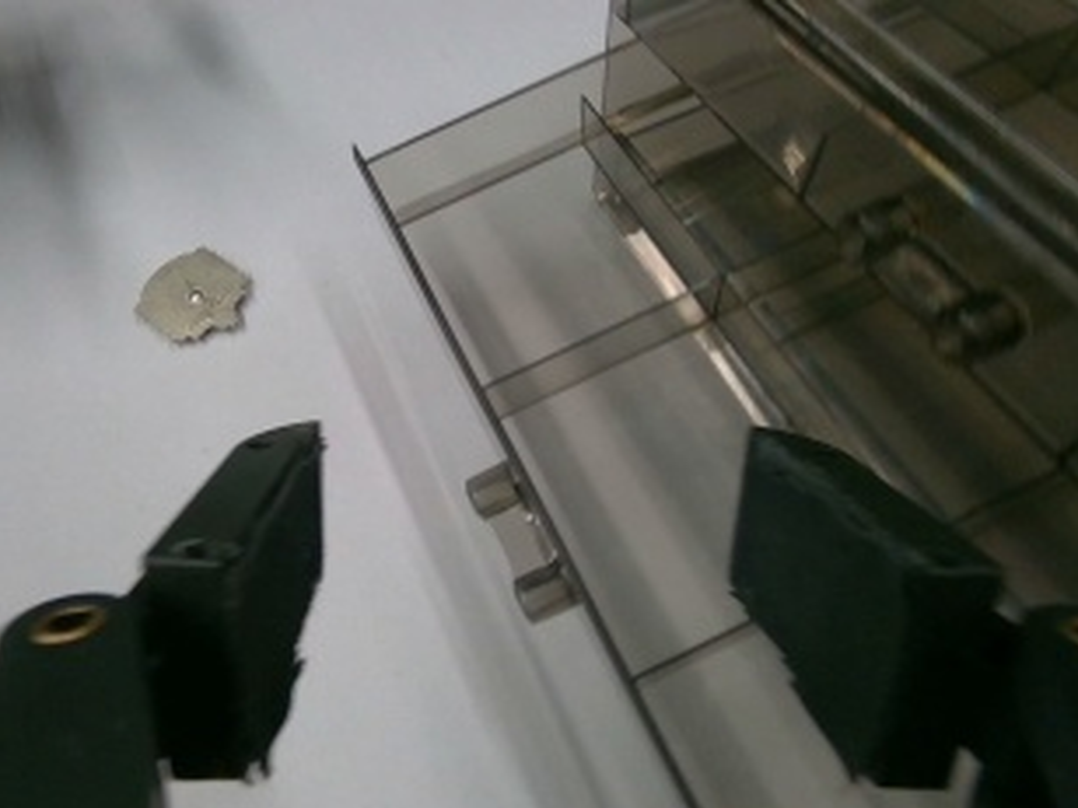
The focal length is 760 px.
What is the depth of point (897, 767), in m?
0.073
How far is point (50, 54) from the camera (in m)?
0.345
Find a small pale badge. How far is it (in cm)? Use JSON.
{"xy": [194, 292], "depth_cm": 26.1}
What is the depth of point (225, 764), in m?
0.074
